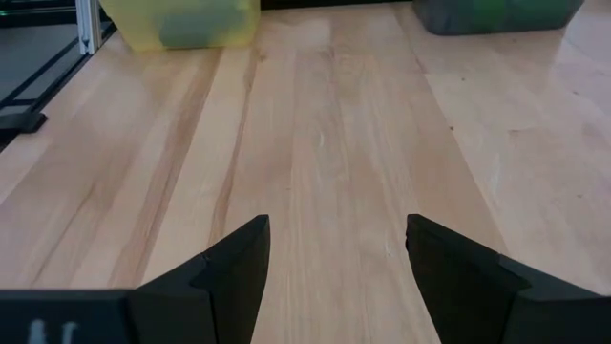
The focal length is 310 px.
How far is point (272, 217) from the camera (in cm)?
21.8
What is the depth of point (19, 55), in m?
0.423
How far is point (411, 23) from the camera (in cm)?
41.0
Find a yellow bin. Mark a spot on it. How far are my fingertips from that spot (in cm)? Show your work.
Where the fingertips would meet: at (335, 227), depth ≈ 10.9 cm
Yellow bin: at (159, 24), depth ≈ 37.4 cm
Ahead = object depth - fingertip depth = 37.4 - 10.9 = 26.5 cm
Right of the fingertips ≈ -18.9 cm
Down from the fingertips ≈ -20.2 cm
Straight-line distance = √(ahead² + right² + down²) = √(26.5² + (-18.9)² + (-20.2)²) = 38.3 cm
